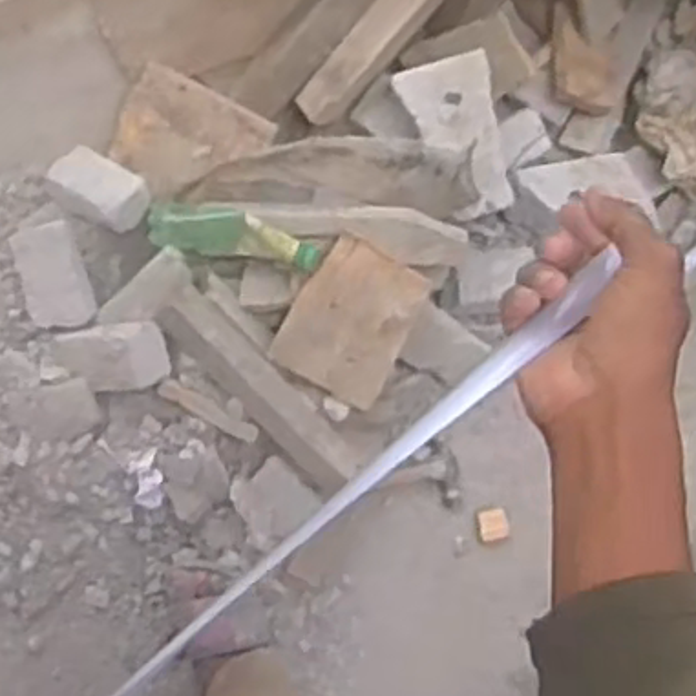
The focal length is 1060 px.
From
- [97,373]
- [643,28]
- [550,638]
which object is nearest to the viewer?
[550,638]

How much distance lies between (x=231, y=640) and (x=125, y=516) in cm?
22.9

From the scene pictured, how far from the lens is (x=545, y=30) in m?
1.575

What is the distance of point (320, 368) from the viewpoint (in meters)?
1.371

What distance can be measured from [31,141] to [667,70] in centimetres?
87.7

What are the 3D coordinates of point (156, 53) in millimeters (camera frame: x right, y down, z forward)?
(-253, -382, 1409)

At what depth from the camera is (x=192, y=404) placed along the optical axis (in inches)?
53.73

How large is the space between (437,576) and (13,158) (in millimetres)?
823

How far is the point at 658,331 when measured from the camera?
0.536 meters

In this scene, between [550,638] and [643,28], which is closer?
[550,638]

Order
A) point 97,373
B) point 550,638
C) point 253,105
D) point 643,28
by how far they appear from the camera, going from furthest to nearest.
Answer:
point 643,28, point 253,105, point 97,373, point 550,638

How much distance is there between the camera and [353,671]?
1473mm

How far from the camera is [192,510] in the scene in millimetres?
1391

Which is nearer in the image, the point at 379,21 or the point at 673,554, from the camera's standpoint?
the point at 673,554

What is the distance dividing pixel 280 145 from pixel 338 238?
0.514ft

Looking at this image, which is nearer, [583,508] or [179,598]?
[583,508]

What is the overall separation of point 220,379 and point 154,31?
45.3cm

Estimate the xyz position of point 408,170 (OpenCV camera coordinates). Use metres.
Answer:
(0.076, -0.227, 1.406)

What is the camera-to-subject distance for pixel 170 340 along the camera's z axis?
1349mm

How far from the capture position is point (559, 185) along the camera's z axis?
1507 millimetres

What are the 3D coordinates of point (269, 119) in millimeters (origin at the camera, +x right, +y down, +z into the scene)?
(-107, -303, 1444)

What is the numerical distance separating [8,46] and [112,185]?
0.220m

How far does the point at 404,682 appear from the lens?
4.857 ft
